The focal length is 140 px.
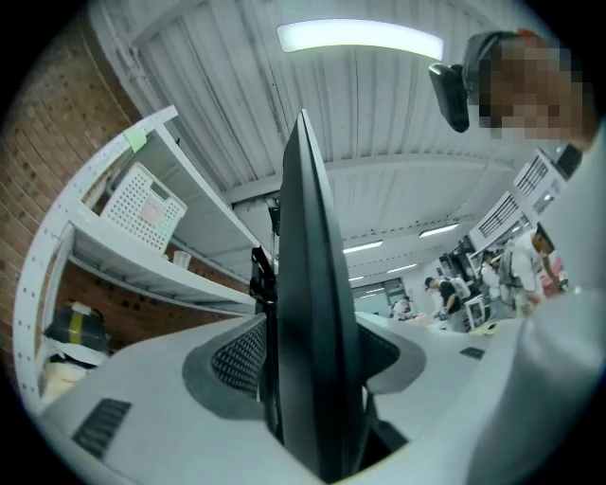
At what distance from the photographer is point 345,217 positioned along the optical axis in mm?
2580

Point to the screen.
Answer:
(308,284)

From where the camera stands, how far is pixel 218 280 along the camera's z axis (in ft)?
4.635

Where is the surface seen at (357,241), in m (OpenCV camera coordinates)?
(1.274, -0.051, 3.190)

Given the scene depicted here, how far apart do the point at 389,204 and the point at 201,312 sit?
313.5cm

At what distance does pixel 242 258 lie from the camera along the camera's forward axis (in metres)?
1.412

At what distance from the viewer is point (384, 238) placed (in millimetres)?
3064

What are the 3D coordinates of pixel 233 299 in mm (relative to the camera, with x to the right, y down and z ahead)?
(-374, 307, 701)

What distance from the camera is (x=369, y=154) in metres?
1.563

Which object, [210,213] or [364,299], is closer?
[210,213]

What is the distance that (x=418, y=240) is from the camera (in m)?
3.521

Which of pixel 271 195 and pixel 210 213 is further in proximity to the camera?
pixel 271 195

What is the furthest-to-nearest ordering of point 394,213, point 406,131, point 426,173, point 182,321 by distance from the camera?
point 394,213, point 426,173, point 406,131, point 182,321

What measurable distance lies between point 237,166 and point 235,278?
1.426 meters

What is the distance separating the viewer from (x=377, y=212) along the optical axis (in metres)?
2.532

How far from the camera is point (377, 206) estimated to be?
239.9cm

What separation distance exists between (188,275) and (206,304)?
86.6 centimetres

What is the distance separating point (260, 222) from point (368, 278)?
476.6 cm
